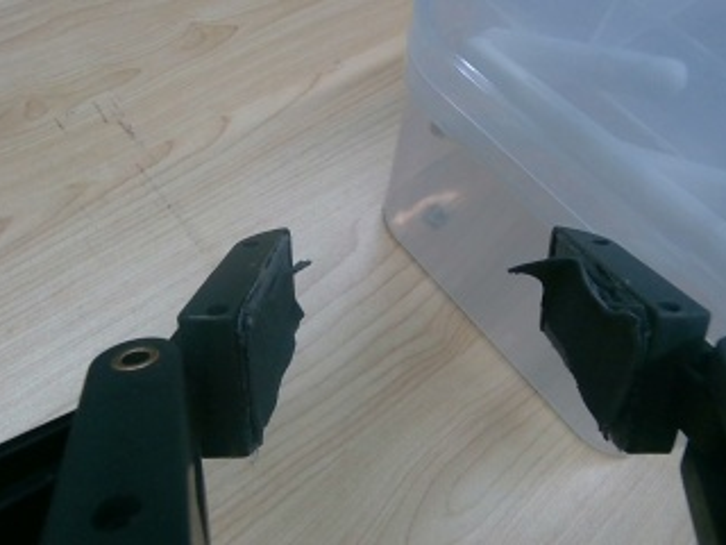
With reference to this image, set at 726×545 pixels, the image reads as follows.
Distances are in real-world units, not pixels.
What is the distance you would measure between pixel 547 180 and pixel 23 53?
0.976ft

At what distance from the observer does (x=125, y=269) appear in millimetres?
229

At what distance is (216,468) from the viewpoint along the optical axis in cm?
19.5

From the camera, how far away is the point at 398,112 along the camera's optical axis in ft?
0.96

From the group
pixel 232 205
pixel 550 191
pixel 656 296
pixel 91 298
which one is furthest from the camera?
pixel 232 205

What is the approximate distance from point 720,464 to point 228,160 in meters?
0.25

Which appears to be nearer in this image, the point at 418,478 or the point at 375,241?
the point at 418,478

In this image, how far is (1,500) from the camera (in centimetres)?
6.3

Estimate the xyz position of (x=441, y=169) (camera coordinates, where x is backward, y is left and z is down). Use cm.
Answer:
(-19.2, -3.1, -4.1)

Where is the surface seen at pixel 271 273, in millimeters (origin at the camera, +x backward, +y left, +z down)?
(-92, 17, 0)

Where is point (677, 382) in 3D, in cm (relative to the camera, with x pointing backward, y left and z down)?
(-7.5, -4.9, 1.7)

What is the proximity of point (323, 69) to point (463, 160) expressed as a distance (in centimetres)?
16.2

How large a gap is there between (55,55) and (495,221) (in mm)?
267

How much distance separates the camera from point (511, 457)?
0.21 meters

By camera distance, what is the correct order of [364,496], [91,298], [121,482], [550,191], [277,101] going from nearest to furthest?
[121,482] → [550,191] → [364,496] → [91,298] → [277,101]

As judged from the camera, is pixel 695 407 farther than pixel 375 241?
No

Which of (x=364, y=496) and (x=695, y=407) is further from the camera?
(x=364, y=496)

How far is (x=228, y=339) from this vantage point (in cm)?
7.7

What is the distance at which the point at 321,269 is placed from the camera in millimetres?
239

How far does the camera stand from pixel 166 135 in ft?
0.87

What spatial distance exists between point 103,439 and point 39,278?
0.657ft

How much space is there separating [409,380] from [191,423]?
16.1 cm

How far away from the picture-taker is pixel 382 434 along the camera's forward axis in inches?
8.15
